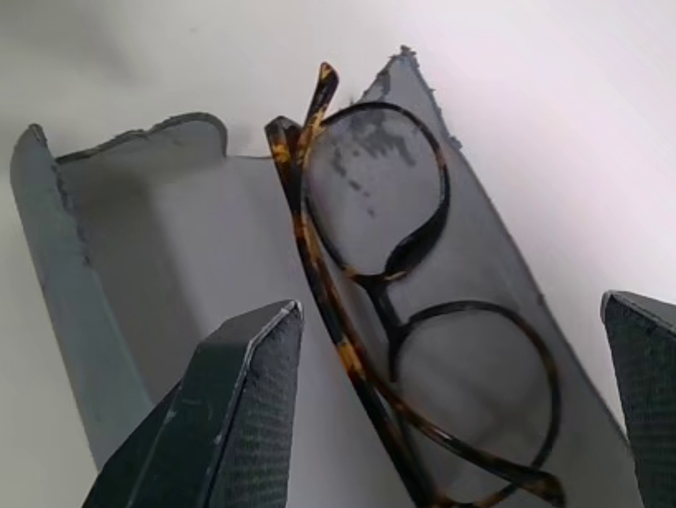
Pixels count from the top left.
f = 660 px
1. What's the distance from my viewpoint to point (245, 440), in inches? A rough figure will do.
Maybe 3 inches.
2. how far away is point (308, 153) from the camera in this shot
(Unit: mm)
Its depth is about 198 millimeters.
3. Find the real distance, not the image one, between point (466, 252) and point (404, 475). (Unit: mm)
They're about 60 millimeters apart.
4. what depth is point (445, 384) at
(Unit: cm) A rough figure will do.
I'd say 17 centimeters.
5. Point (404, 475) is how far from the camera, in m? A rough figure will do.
About 0.17 meters.
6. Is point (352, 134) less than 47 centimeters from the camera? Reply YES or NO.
YES
